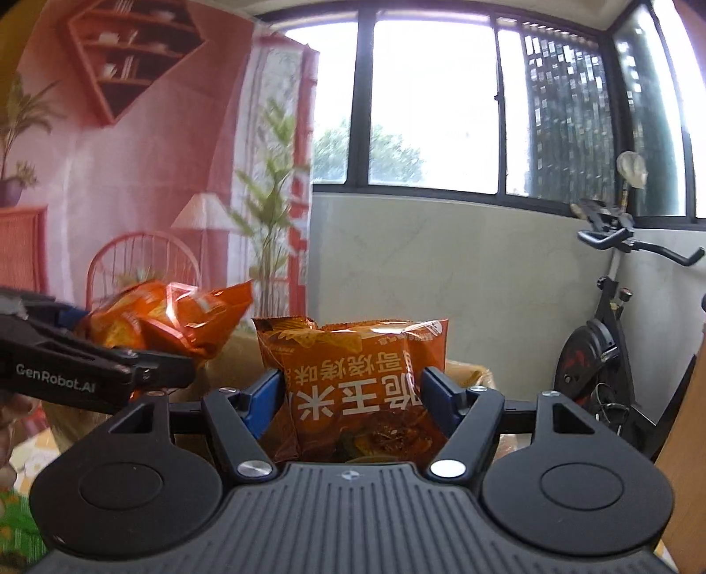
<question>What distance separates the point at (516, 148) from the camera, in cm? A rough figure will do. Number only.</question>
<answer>141</answer>
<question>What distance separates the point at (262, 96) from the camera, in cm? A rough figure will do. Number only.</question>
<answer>105</answer>
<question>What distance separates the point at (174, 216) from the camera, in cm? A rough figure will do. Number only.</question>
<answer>91</answer>
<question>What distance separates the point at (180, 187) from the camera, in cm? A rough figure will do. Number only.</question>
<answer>90</answer>
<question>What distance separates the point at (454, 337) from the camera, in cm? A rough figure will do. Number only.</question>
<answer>147</answer>
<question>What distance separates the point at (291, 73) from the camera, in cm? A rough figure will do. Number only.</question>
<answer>112</answer>
